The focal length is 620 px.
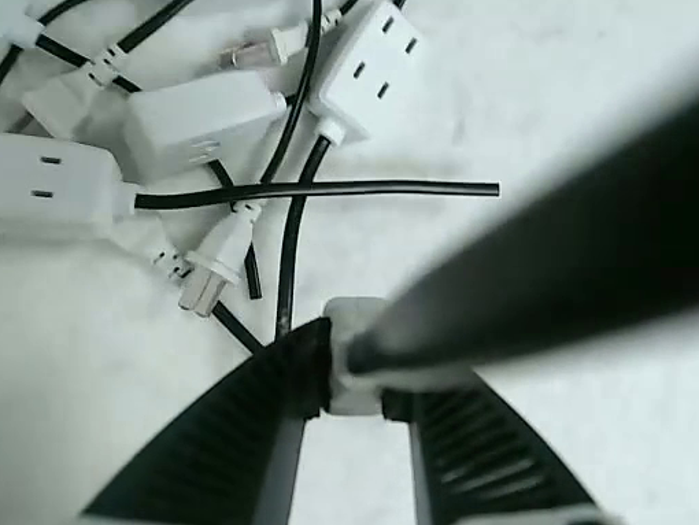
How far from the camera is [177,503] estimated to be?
0.274 ft

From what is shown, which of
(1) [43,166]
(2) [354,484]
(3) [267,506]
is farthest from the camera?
(2) [354,484]

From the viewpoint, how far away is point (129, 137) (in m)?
0.213

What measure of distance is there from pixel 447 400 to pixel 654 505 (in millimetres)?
195

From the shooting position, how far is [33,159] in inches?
7.99

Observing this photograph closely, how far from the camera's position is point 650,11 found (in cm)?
28.5

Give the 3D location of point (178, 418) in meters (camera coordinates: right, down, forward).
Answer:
(-0.027, 0.025, 0.101)

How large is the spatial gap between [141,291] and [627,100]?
22.2cm

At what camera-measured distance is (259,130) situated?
0.753 feet

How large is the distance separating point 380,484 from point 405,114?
0.147 meters

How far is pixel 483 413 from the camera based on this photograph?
0.103 meters

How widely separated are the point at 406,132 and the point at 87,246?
0.131 meters

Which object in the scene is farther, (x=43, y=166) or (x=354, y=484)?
(x=354, y=484)

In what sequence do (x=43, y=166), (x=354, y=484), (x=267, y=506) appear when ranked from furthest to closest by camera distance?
(x=354, y=484) → (x=43, y=166) → (x=267, y=506)

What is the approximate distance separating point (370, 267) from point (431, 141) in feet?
0.195

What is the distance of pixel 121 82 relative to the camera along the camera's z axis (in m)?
0.236

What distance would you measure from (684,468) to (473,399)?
0.200m

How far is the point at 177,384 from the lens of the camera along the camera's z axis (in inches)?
9.02

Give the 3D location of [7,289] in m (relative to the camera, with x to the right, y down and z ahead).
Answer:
(-0.120, 0.010, 0.224)

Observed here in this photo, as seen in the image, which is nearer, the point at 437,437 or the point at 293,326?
the point at 437,437

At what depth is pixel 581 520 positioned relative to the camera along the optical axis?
0.078m

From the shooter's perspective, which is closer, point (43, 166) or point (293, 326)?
point (43, 166)

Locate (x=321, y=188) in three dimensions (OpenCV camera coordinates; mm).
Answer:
(-10, -27, 227)
